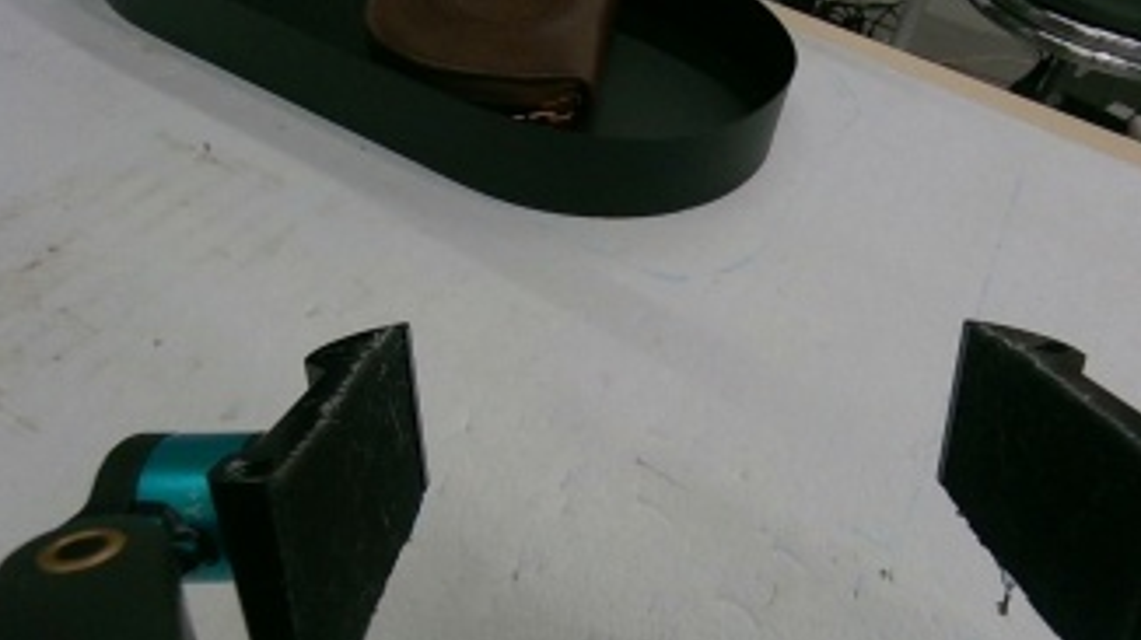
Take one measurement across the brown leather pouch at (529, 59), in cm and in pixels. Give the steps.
Actual span: about 7.2 cm
Endpoints: (400, 59), (603, 59)
Apparent span = 603 - 400 = 203 px
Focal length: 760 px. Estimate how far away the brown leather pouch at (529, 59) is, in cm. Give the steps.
Depth = focal length * actual span / apparent span = 760 * 7.2 / 203 = 27.0 cm
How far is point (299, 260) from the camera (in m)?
0.217
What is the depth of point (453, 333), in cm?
20.7
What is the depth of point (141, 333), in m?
0.192
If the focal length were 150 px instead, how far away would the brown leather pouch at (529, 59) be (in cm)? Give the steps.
Depth = focal length * actual span / apparent span = 150 * 7.2 / 203 = 5.3 cm
